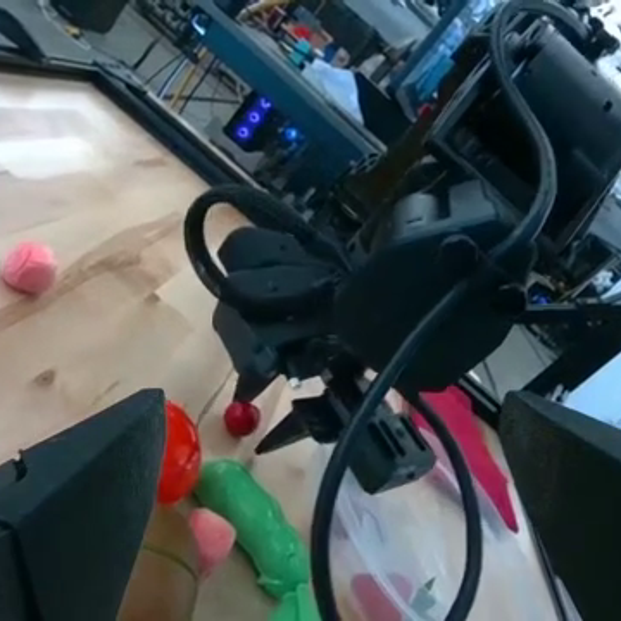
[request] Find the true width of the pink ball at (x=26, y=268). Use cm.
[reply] Approximately 3.3 cm.
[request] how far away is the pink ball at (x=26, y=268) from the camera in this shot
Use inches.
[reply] The pink ball at (x=26, y=268) sits about 14.3 in away.
